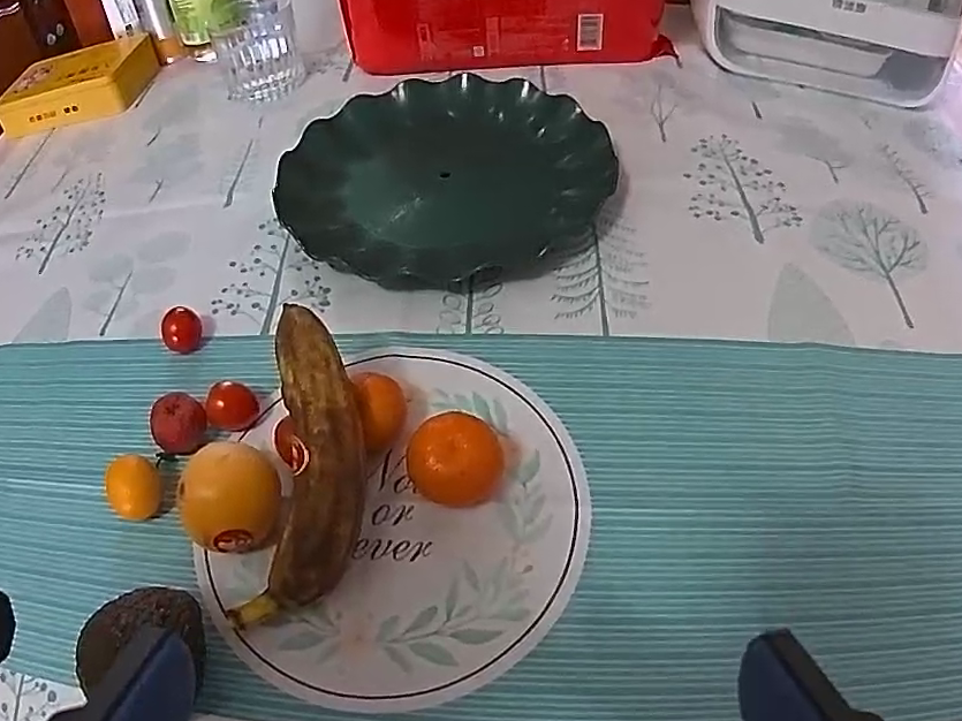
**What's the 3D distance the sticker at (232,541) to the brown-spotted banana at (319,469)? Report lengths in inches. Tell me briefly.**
I get 2.3 inches.

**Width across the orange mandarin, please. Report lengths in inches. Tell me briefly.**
Close to 1.9 inches.

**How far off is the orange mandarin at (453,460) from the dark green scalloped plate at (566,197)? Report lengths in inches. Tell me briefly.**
Straight line: 8.9 inches.

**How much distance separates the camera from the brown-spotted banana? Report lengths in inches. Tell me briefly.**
The depth is 12.3 inches.

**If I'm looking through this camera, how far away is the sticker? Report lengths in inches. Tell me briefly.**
That's 12.7 inches.

